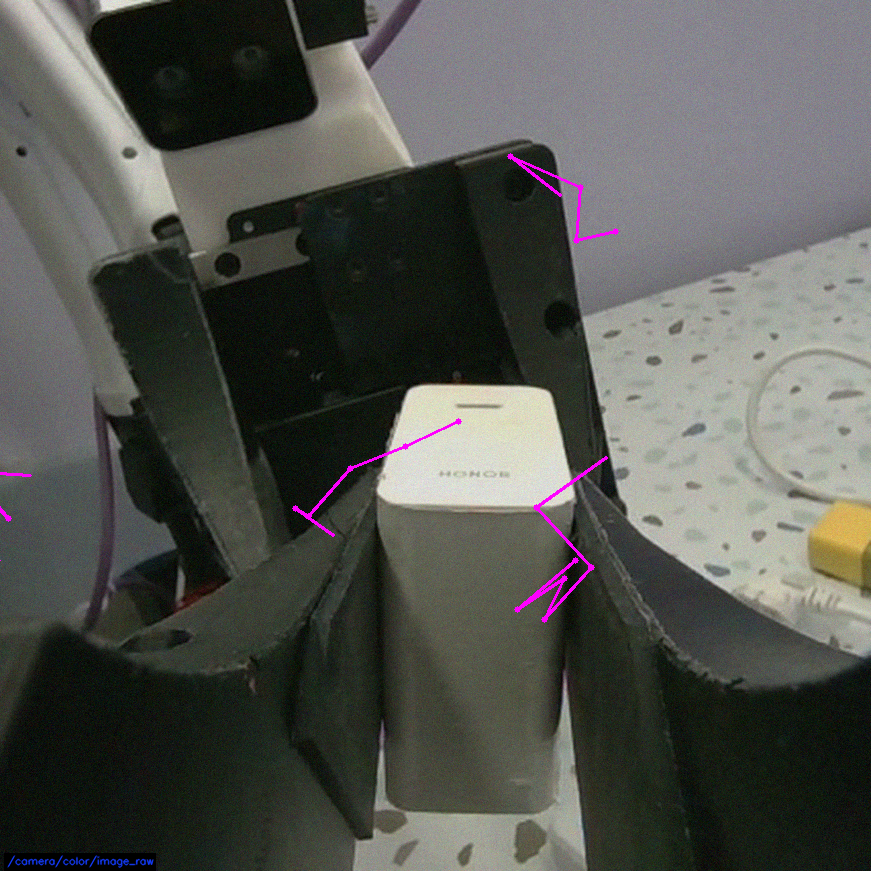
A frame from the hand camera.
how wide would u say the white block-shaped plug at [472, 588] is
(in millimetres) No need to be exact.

26 millimetres

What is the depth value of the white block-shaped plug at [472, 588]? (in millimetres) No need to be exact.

113 millimetres

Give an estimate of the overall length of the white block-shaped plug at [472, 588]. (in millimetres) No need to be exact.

71 millimetres

